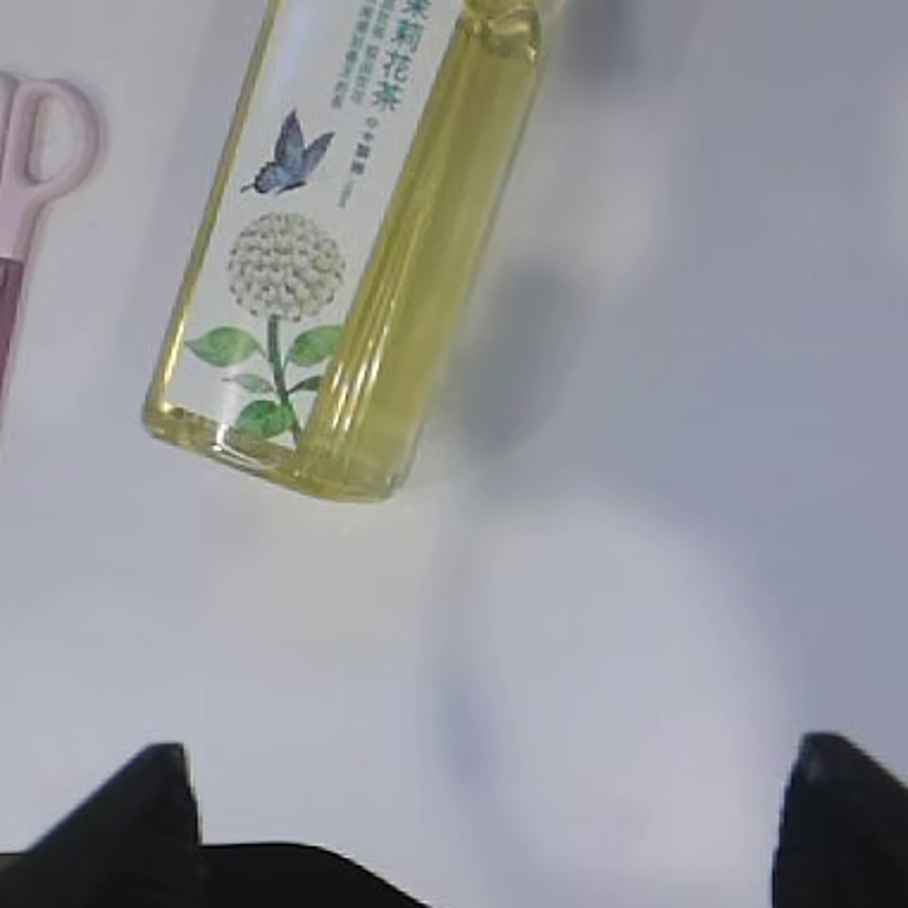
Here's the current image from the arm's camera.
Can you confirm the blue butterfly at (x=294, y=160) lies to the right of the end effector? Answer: no
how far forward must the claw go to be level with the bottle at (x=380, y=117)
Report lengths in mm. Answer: 185 millimeters
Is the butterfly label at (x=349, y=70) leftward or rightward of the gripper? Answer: left
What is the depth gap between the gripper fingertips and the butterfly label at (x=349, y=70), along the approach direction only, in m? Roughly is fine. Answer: 0.19 meters
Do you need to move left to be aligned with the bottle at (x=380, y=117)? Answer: yes
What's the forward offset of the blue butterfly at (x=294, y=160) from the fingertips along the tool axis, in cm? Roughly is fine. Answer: 19 centimeters
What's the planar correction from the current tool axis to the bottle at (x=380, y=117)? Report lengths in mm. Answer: left 20 millimeters; up 48 millimeters
